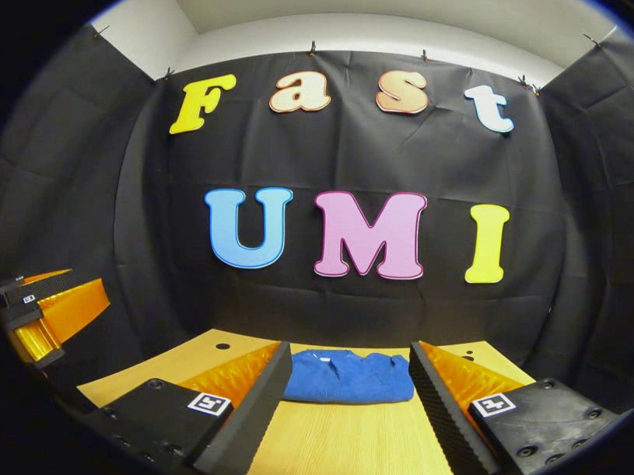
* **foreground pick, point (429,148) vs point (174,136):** point (429,148)
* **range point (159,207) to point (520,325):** 160.9 cm
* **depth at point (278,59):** 81.7 cm
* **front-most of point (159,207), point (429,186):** point (429,186)
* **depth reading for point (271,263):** 85.9 cm
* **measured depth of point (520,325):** 70.3 cm
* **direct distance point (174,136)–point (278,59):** 59.2 cm
